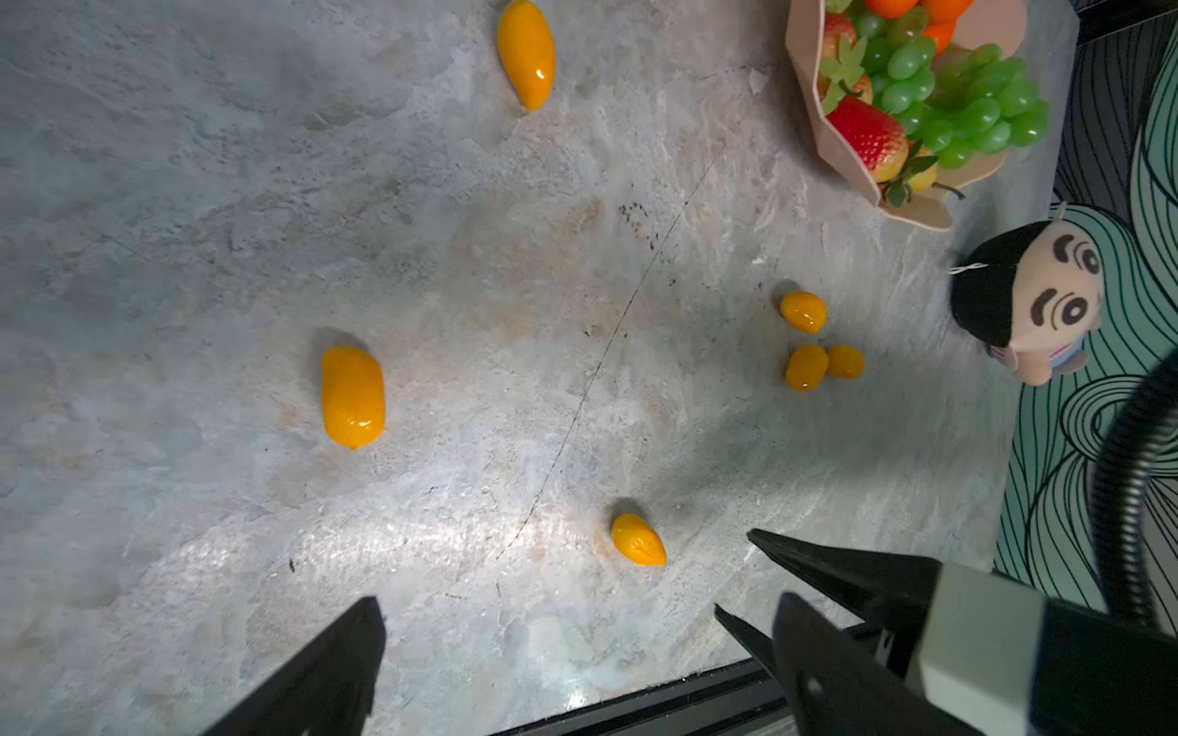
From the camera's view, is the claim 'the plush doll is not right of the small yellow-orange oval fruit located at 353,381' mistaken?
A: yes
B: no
A
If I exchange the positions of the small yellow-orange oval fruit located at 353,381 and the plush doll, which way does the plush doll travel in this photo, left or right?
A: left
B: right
A
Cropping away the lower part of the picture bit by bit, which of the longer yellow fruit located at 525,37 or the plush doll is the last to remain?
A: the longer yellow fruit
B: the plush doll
A
